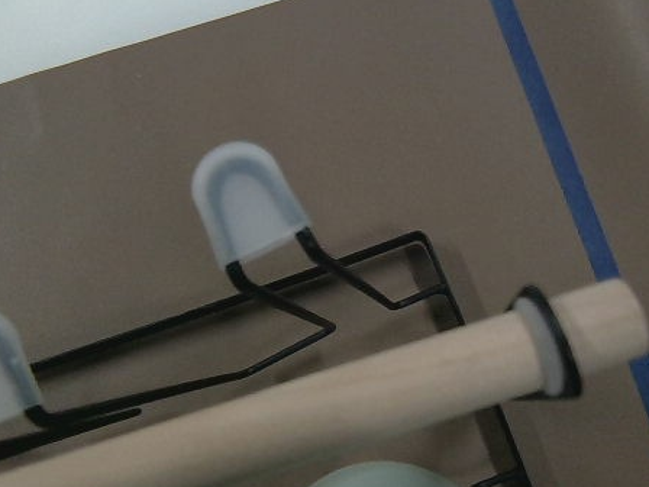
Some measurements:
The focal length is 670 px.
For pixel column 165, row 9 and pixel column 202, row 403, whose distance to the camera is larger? Pixel column 165, row 9, by depth.
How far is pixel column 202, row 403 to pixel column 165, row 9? It's about 9.7 inches.
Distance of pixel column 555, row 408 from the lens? It's 10.9 inches away.
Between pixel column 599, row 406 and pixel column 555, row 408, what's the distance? Best guess: 0.7 inches.
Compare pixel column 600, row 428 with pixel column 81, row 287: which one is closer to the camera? Going with pixel column 600, row 428.
